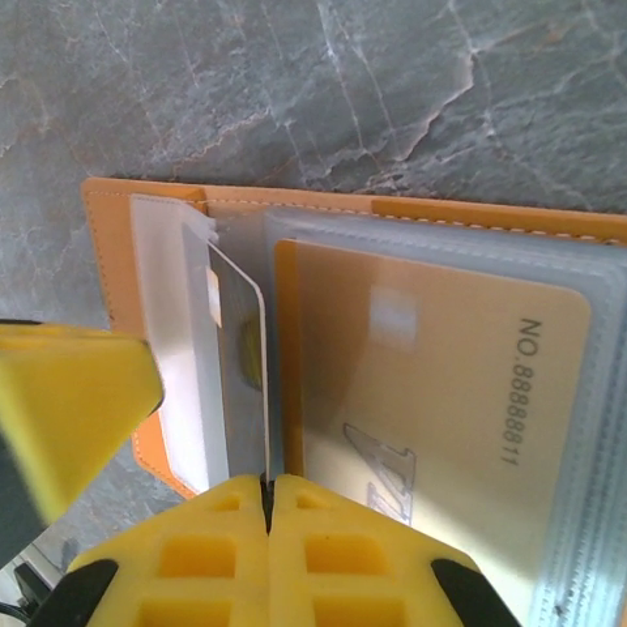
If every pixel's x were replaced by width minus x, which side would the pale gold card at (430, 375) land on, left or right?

Left

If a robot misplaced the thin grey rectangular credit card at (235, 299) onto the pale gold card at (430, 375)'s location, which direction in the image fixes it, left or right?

Left

